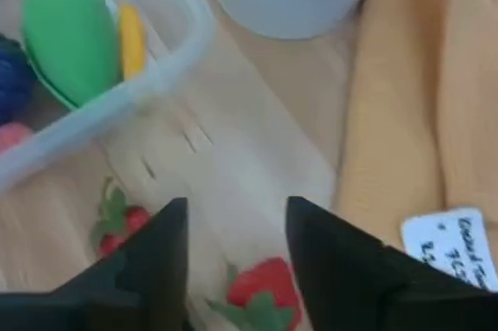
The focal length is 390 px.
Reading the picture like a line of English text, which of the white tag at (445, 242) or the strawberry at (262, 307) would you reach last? the white tag
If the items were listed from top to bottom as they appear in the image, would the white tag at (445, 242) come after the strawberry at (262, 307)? no
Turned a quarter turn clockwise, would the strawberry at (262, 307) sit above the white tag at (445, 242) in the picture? yes
